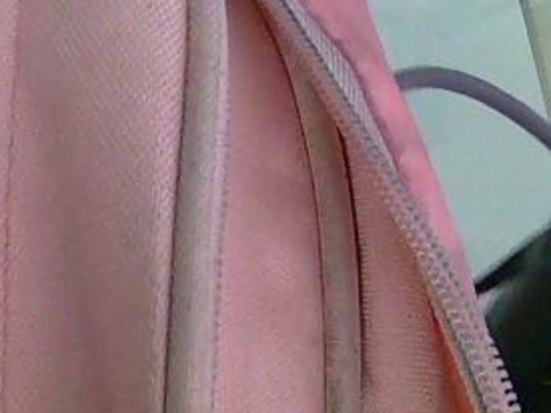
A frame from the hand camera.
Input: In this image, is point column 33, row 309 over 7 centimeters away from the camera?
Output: Yes
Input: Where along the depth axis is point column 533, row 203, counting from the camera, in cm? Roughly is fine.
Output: 67 centimeters or so.
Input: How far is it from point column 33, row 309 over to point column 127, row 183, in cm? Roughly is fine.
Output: Best guess: 2 centimeters.
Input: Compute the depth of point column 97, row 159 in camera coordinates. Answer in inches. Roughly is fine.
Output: It's about 4 inches away.
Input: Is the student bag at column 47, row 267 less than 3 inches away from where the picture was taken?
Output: No
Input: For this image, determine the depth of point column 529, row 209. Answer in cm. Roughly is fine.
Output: About 66 centimeters from the camera.
